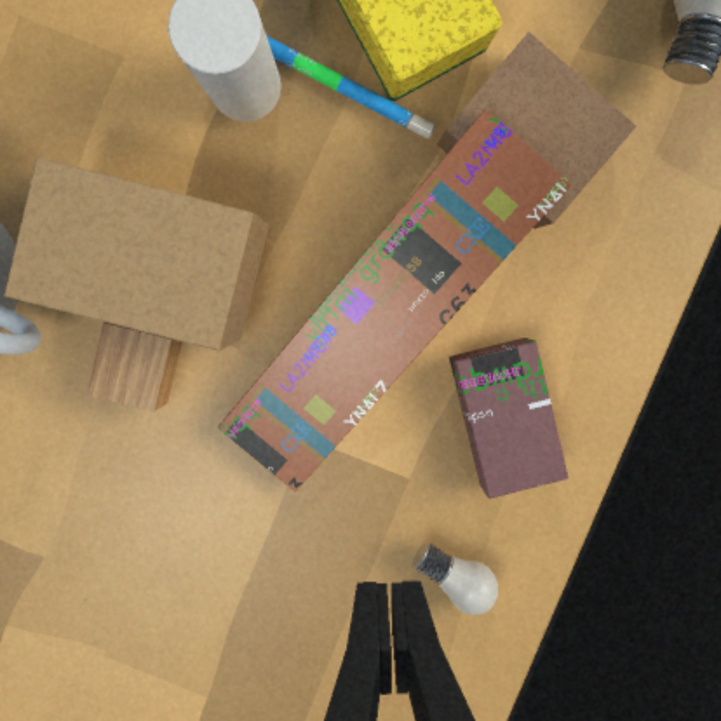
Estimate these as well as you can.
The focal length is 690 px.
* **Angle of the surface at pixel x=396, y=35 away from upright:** 90°
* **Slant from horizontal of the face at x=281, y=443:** 11°
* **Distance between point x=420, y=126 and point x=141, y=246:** 16.2 centimetres
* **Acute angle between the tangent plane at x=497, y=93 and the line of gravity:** 90°
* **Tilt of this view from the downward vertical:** 6°
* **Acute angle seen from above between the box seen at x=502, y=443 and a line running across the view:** 76°
